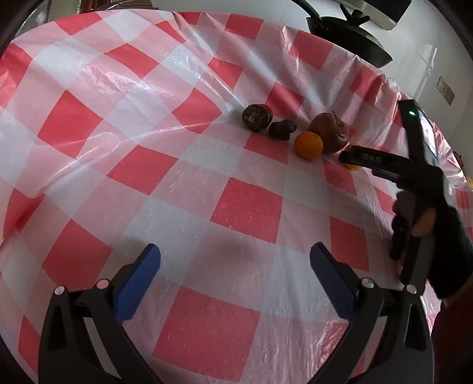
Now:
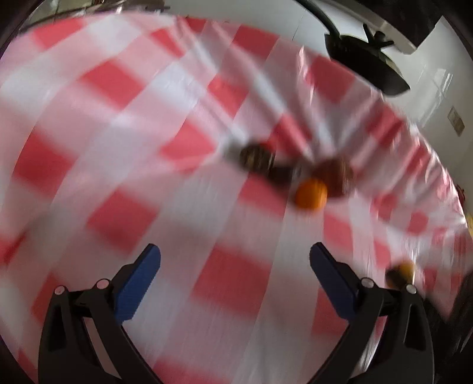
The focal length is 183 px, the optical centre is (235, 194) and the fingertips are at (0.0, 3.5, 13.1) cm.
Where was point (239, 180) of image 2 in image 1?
[243, 136]
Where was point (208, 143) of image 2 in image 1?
[213, 108]
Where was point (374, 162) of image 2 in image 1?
[362, 116]
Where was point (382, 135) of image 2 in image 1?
[365, 92]
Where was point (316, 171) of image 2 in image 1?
[310, 127]
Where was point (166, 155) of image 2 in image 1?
[178, 118]
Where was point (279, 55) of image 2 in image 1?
[266, 34]
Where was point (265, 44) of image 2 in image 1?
[253, 27]
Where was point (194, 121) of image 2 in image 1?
[199, 91]
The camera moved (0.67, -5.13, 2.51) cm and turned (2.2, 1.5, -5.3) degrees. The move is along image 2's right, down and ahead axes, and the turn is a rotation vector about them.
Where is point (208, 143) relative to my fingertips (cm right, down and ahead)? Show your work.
In image 1: (213, 108)
Lens distortion: too large to triangulate
Depth ≈ 20.9 cm
Right of the camera ≈ -3.3 cm
Down from the camera ≈ -6.0 cm
From the fingertips = (right, down, depth) − fingertips = (-3.3, -6.0, 20.9) − (0.0, 3.5, 13.1) = (-3.3, -9.5, 7.8) cm
Is that point where the fingertips would close? no
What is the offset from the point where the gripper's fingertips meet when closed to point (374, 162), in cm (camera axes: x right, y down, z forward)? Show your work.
In image 1: (362, 116)
Lens distortion: too large to triangulate
Depth ≈ 21.9 cm
Right of the camera ≈ 21.4 cm
Down from the camera ≈ -5.0 cm
From the fingertips = (right, down, depth) − fingertips = (21.4, -5.0, 21.9) − (0.0, 3.5, 13.1) = (21.4, -8.5, 8.8) cm
Is that point where the fingertips would close? no
